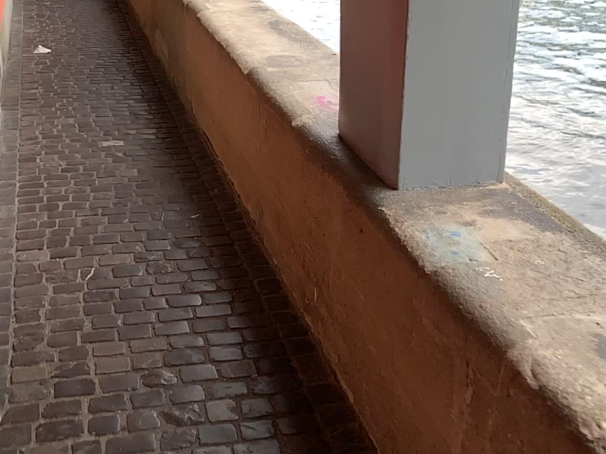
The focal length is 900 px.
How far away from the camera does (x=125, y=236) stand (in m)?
3.37

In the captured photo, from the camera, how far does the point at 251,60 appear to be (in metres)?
3.41

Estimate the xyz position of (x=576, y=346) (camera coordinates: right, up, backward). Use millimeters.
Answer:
(451, -197, -1513)

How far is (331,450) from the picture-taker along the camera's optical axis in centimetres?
219

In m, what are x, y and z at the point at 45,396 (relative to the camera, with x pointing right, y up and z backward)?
(-0.68, -0.45, -2.35)

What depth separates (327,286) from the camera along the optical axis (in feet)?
8.17

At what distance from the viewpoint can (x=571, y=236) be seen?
6.41 ft

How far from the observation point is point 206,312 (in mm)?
2819

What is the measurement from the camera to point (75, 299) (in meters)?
2.86

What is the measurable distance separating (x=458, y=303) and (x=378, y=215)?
0.44 m

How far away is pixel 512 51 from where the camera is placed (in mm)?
2108

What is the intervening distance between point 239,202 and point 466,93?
65.0 inches

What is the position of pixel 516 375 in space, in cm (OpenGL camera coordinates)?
(34, -24, -147)

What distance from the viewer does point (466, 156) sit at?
218 centimetres

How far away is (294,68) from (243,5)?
4.56 feet
